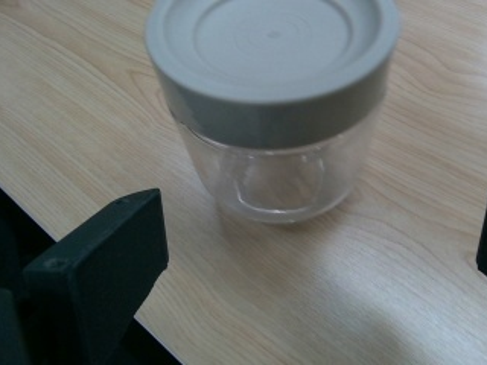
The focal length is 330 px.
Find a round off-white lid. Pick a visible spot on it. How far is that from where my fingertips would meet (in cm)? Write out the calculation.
Where the fingertips would meet: at (317, 201), depth ≈ 11.2 cm
Round off-white lid: at (271, 64), depth ≈ 10.2 cm
Forward = object depth - fingertip depth = 10.2 - 11.2 = -1.0 cm
Right of the fingertips ≈ -1.5 cm
Down from the fingertips ≈ -4.3 cm
Straight-line distance = sqrt(forward^2 + right^2 + down^2) = sqrt((-1.0)^2 + (-1.5)^2 + (-4.3)^2) = 4.7 cm
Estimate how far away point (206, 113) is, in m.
0.09
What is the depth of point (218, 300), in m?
0.14
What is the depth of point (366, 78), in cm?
8.9
